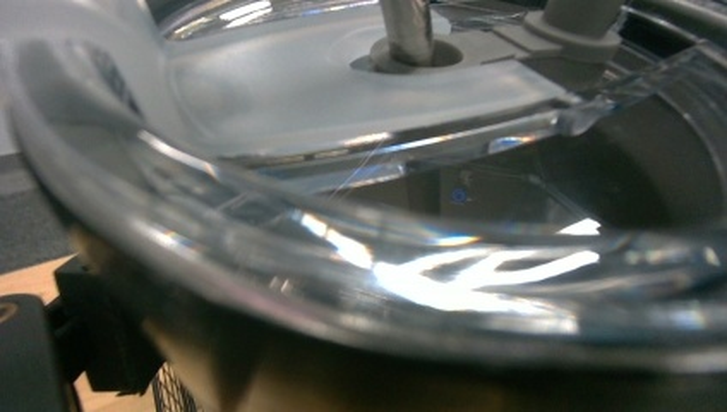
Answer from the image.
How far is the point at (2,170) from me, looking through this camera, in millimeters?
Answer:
That's 1461 millimeters.
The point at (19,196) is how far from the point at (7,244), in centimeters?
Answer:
Best guess: 26.2 centimeters.
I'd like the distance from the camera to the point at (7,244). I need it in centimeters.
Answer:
Around 120.0 centimeters.
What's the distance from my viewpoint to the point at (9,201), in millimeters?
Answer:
1345 millimeters.
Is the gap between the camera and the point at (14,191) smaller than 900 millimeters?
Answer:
No
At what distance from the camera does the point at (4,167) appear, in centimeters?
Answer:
Maybe 147.7 centimeters.
